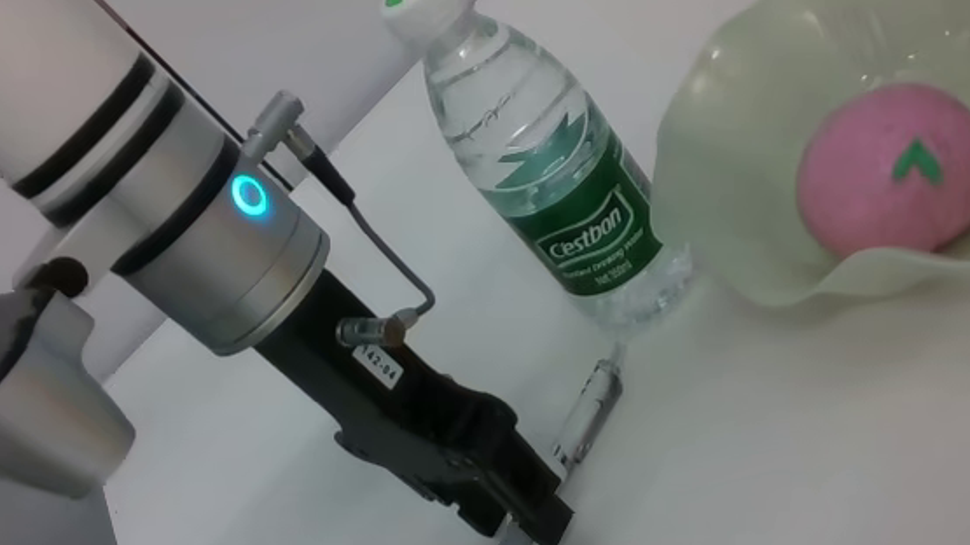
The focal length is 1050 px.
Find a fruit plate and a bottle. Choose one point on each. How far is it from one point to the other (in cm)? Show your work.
Fruit plate: pixel (857, 23), depth ≈ 46.5 cm
Bottle: pixel (523, 128), depth ≈ 41.6 cm
Gap in the image plane ≈ 15.8 cm
Depth gap = 46.5 - 41.6 = 4.9 cm
Distance = √(gap in the image plane² + depth gap²) = √(15.8² + 4.9²) = 16.5 cm
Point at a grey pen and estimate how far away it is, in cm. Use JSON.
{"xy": [600, 395], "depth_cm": 45.3}
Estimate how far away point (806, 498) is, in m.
0.368
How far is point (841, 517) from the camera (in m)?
0.355
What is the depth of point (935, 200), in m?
0.367
